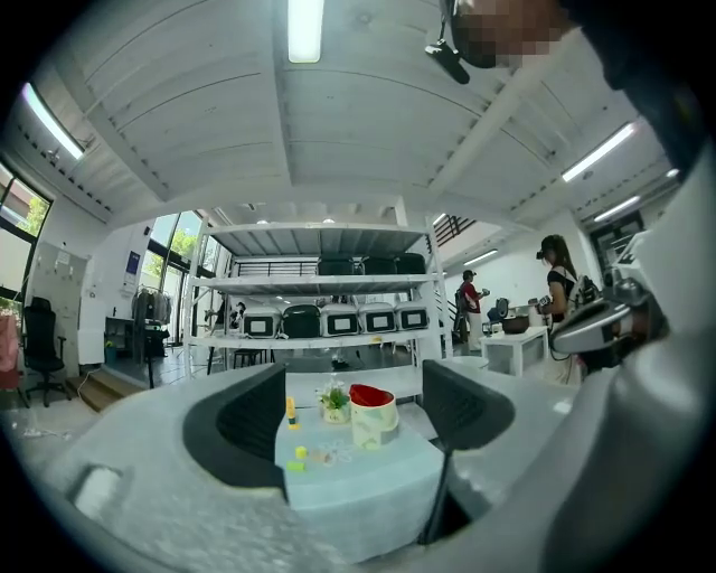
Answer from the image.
Query: distance the bucket at (374,414) and the spot at (506,293)
(Unit: meters) No need to be exact.
Result: 5.0 m
Query: Estimate how far the spot at (366,349) lies from the spot at (314,291) in the physical scene. (Unit: meters) No need to be exact.
Result: 3.5 m
Query: Could you work out the distance between the spot at (331,186) and the spot at (294,232) in meters? No need to be exact.
Result: 1.0 m
Query: Estimate the camera's range to the bucket at (374,414). (Unit: meters) No need to be exact.
Result: 0.5 m
